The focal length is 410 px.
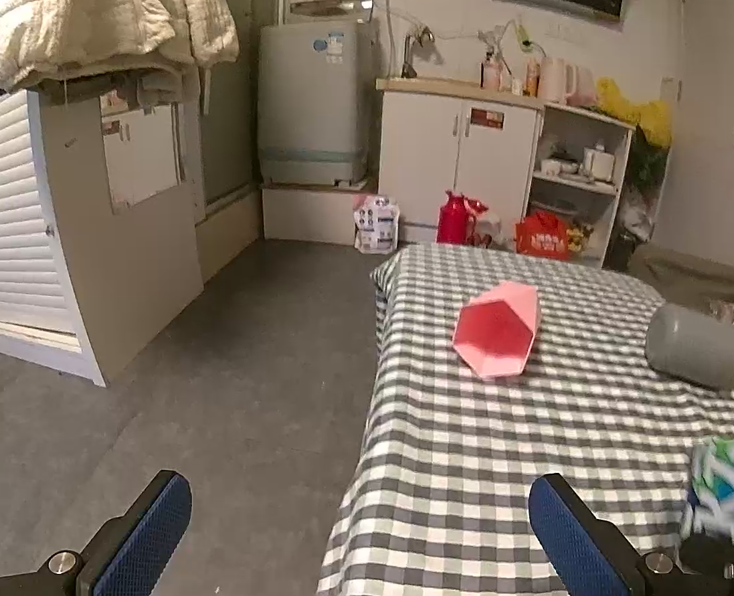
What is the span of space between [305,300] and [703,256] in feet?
5.716

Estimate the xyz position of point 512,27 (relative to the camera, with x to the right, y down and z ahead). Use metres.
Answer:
(0.771, -1.494, 1.773)

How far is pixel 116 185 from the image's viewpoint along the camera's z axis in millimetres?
975

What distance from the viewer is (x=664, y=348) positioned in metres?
0.322

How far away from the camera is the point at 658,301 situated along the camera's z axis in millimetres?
490

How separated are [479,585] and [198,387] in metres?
1.018

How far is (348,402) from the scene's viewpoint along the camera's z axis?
1.032m

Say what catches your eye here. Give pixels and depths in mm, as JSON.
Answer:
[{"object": "pink faceted cup", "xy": [498, 328], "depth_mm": 330}, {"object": "red flask", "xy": [455, 219], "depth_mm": 1586}, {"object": "washing machine", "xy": [313, 101], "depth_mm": 1703}]

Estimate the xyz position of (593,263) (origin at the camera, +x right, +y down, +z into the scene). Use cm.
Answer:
(118.8, -21.5, 194.2)

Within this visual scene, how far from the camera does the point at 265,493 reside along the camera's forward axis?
0.762 metres

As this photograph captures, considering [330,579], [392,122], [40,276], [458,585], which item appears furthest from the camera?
[392,122]

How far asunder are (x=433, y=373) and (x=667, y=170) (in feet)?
7.432

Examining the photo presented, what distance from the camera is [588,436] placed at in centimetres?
26.6

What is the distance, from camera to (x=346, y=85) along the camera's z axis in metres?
1.647

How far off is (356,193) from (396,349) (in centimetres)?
162.7

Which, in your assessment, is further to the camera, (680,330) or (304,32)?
(304,32)

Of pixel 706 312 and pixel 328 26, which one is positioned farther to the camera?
pixel 328 26

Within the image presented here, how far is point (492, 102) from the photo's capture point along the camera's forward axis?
65.65 inches
